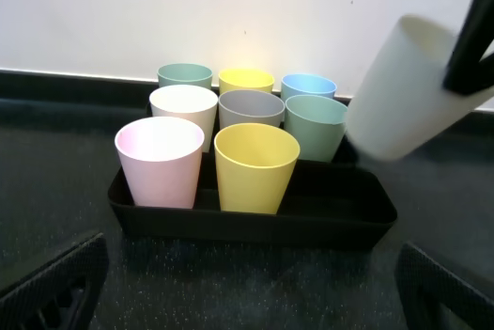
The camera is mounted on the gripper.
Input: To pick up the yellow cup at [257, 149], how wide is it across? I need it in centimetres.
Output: 6.1 cm
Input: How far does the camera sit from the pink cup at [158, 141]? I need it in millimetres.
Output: 294 mm
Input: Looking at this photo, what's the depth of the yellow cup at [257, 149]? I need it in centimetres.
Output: 29.8 cm
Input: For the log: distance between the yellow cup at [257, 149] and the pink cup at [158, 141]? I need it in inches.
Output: 3.8 in
